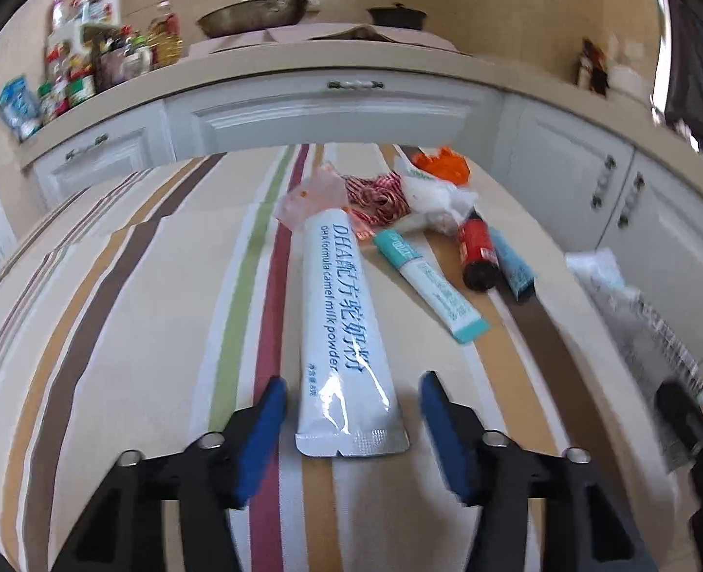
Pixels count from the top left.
Between the red bottle at (x=477, y=253) and the orange scrap at (x=442, y=163), the one that lies farther from the camera is the orange scrap.
The extra depth of the small teal sachet at (x=425, y=283) over the long white milk-powder sachet at (x=336, y=321) is 3.8 cm.
Between pixel (x=310, y=403) and pixel (x=257, y=150), the object deeper in the scene is pixel (x=257, y=150).
Comparing pixel (x=399, y=298) with pixel (x=460, y=102), the object at greater depth is pixel (x=460, y=102).
Pixel (x=345, y=123) has a depth from the camera of 58.7 cm.
The actual distance between the long white milk-powder sachet at (x=336, y=321) and the red bottle at (x=477, y=253) is close to 9.6 cm.
